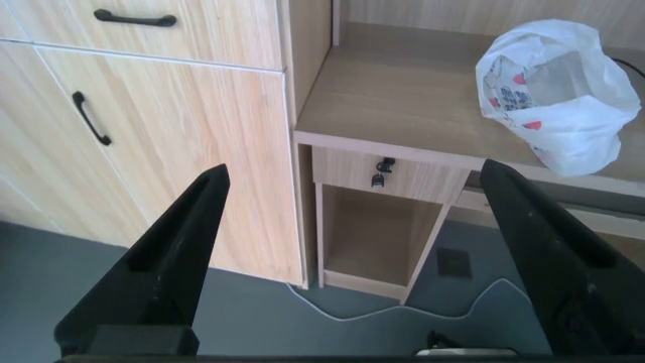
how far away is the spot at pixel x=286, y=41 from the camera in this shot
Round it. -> 46 cm
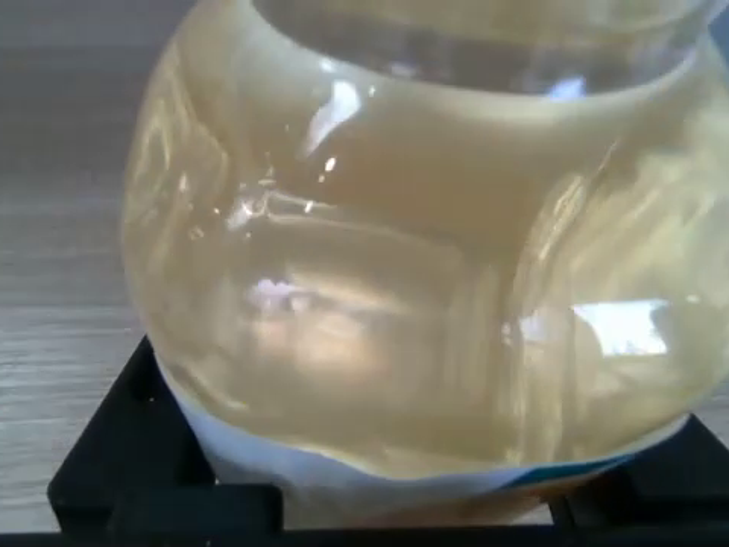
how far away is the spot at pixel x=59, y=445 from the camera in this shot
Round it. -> 18 cm
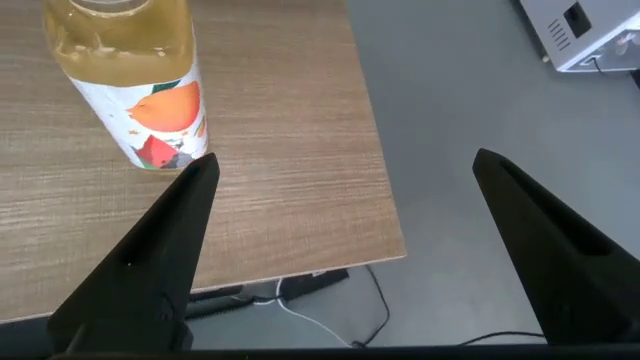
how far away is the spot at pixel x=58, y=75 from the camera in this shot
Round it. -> 27 cm
